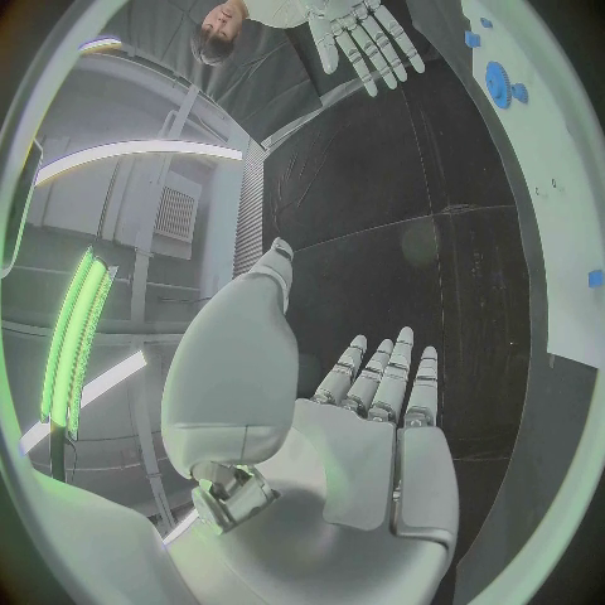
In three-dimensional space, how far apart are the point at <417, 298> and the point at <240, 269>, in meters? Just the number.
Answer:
1.301
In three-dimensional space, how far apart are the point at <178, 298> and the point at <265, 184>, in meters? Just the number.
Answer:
1.362
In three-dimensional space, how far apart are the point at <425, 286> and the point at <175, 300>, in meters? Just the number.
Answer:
2.142
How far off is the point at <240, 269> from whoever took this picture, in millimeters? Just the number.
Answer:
1386
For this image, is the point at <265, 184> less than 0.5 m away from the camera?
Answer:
No
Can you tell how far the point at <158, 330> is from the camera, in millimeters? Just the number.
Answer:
1406
